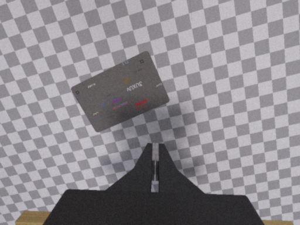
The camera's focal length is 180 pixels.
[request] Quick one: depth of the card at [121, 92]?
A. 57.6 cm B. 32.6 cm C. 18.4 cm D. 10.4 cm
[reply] C. 18.4 cm
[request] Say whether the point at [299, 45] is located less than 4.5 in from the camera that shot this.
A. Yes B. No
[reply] B. No
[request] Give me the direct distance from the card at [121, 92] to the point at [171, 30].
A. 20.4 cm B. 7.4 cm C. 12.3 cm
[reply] B. 7.4 cm
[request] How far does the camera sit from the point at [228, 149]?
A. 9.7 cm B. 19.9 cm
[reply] B. 19.9 cm
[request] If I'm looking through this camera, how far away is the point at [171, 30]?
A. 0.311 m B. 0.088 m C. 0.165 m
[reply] C. 0.165 m
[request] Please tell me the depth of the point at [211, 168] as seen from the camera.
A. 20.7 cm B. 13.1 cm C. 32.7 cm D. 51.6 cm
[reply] A. 20.7 cm
